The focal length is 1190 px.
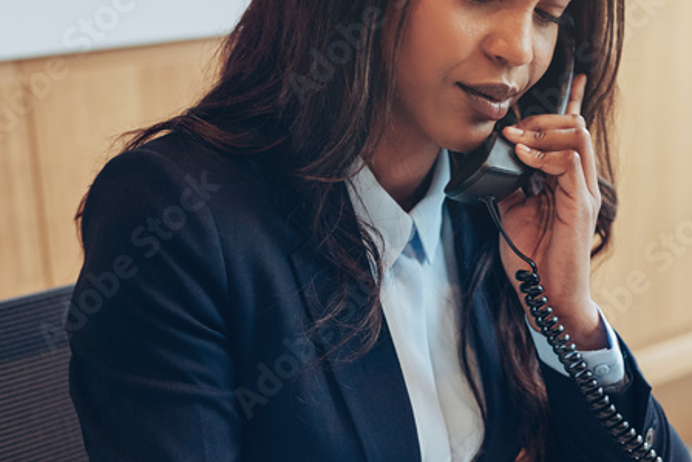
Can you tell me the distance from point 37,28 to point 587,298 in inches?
46.4

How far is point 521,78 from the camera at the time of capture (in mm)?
1077

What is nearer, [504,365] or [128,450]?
[128,450]

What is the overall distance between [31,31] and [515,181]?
3.58 ft

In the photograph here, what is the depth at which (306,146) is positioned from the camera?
1072 millimetres

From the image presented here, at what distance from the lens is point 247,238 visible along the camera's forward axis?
40.5 inches

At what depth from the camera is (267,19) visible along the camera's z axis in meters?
1.09

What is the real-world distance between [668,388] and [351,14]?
227 cm

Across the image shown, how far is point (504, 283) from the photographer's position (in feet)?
3.96

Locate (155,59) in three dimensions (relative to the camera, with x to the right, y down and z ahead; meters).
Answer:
(-0.32, -0.29, 2.12)

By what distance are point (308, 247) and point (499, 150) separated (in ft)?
0.71

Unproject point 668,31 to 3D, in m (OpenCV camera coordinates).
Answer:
(0.76, -0.47, 2.79)

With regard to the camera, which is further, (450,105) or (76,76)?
(76,76)

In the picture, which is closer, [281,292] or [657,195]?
[281,292]

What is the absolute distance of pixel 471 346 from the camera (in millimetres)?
1163

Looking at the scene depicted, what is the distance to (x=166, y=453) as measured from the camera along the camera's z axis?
0.94 meters

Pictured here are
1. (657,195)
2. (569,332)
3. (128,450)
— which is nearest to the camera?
(128,450)

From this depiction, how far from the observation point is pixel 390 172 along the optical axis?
116 cm

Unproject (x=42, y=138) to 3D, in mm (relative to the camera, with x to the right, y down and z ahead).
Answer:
(-489, -148, 2018)

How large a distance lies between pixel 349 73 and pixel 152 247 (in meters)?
0.22

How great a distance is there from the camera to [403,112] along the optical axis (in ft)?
3.67

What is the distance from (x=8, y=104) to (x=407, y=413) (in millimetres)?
1146

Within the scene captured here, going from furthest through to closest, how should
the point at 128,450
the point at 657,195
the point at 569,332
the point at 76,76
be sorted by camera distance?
the point at 657,195
the point at 76,76
the point at 569,332
the point at 128,450
